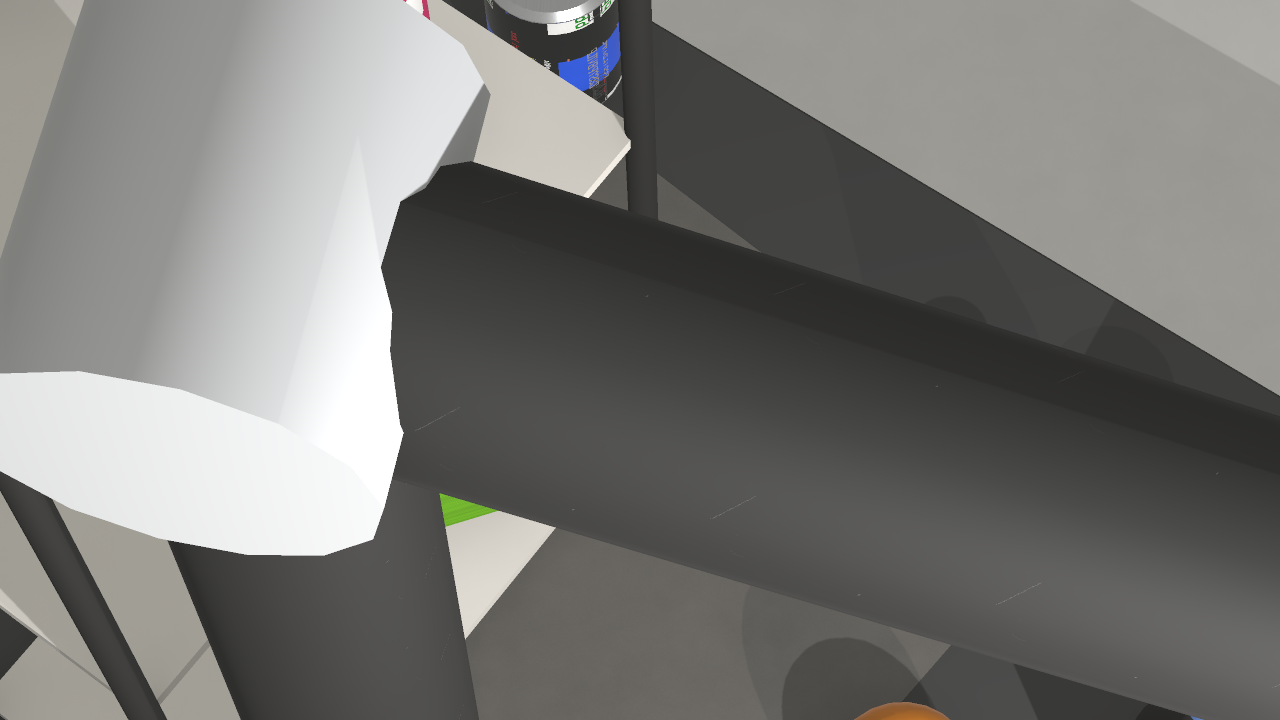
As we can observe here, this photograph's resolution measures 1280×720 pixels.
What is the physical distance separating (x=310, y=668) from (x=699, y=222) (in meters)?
0.747

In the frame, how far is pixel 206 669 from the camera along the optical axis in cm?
155.1

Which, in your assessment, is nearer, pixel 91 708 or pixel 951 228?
pixel 91 708

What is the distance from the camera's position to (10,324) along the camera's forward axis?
726 millimetres

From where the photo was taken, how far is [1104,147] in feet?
7.960

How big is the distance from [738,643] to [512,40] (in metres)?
0.341

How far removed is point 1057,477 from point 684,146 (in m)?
0.923

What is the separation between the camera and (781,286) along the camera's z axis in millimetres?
777

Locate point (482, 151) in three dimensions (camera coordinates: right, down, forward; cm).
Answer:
(-6.9, -9.1, 133.1)

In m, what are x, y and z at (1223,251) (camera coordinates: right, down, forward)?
(0.455, -0.085, 2.386)

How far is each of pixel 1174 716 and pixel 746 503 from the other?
24.74 inches

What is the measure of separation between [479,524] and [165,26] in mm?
850

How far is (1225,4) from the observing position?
2478mm

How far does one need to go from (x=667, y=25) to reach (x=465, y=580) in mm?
996

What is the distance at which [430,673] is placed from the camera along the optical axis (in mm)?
1005

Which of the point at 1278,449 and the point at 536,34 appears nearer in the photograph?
the point at 1278,449

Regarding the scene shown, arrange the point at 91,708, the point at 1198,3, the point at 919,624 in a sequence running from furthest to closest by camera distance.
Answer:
1. the point at 1198,3
2. the point at 91,708
3. the point at 919,624

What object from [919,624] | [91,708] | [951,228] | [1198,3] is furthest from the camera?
[1198,3]

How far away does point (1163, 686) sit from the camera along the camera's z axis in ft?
2.621

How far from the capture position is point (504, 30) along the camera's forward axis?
1616mm

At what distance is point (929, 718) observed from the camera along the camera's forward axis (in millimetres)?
1479

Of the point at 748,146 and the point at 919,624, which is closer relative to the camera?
the point at 919,624

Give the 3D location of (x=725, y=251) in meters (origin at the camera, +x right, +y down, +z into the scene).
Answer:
(0.022, -0.028, 0.784)
